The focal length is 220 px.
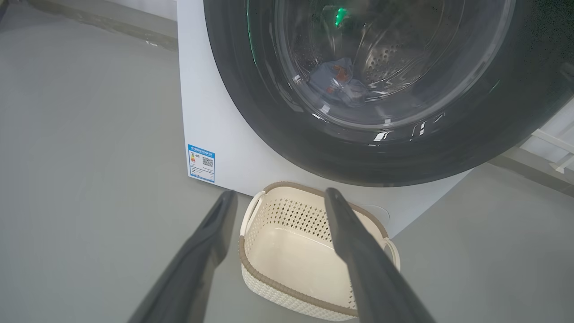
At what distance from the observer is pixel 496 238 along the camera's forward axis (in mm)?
685

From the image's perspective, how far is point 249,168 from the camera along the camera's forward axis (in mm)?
495

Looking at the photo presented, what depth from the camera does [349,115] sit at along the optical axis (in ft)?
1.284

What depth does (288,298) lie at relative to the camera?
34.9cm

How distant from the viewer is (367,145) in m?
0.364

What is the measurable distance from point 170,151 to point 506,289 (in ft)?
3.245

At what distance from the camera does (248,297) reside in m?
0.410

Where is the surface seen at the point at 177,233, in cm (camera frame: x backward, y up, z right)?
(-46.2, -16.4, -23.2)

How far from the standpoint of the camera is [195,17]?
31.9cm

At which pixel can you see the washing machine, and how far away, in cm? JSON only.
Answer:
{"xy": [202, 112], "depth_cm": 42.1}

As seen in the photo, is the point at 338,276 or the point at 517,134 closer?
the point at 517,134

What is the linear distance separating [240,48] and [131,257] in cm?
42.5

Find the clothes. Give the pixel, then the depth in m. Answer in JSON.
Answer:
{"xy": [336, 80], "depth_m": 0.425}

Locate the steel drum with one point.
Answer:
[394, 63]

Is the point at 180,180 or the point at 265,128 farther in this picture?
the point at 180,180

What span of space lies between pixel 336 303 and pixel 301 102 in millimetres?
401

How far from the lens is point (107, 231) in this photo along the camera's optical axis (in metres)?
0.427

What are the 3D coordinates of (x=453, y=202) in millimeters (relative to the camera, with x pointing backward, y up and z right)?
(-772, -165, 594)

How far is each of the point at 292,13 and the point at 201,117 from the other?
24.7cm

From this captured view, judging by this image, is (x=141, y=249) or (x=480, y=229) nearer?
(x=141, y=249)
